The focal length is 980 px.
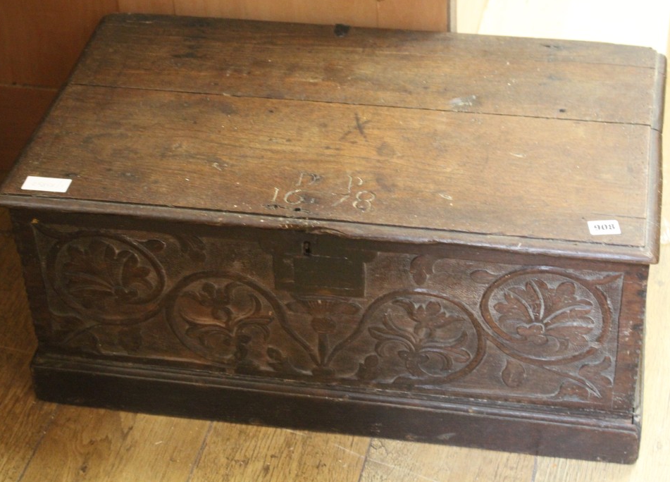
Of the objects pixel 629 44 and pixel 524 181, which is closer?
pixel 524 181

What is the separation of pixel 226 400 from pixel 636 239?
2.29 ft

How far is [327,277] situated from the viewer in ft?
4.62

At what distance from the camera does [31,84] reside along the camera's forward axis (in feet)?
6.33

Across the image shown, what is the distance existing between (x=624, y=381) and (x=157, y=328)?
0.71m

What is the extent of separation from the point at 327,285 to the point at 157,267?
0.26m

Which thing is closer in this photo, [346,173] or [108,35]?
[346,173]

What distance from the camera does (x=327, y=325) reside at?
4.83ft

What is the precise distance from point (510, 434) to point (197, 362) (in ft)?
1.67

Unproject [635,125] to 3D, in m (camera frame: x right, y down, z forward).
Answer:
(0.45, -0.17, 1.46)

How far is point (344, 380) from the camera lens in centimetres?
154

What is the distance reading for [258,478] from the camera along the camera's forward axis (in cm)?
153

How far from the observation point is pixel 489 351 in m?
1.45

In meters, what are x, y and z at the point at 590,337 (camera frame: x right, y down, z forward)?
(0.37, 0.14, 1.40)

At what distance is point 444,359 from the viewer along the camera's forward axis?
4.85 ft

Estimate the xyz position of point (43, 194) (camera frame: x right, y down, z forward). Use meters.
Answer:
(-0.42, -0.07, 1.40)

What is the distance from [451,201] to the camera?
1.36m

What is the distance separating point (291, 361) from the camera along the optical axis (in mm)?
1538

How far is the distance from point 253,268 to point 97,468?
43cm

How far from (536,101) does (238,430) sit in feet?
2.34

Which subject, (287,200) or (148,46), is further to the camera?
(148,46)
